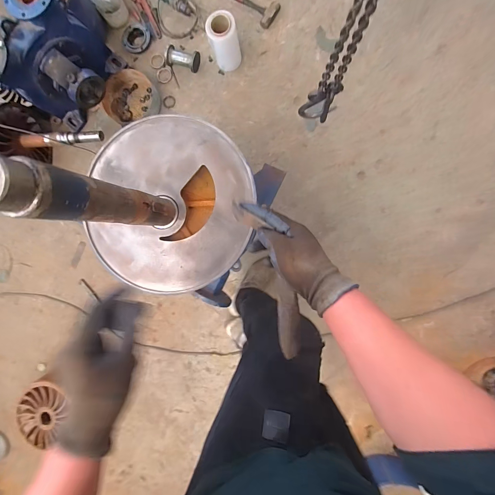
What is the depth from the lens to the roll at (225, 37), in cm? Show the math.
Edges: (216, 10), (231, 71)
Physical size parallel to the image plane: about 27.7 cm
Apparent size = sqrt((231 - 216)^2 + (71 - 10)^2) = 63 px
Focal length: about 280 px
Distance = focal length * physical size / apparent size = 280 * 27.7 / 63 = 123.1 cm
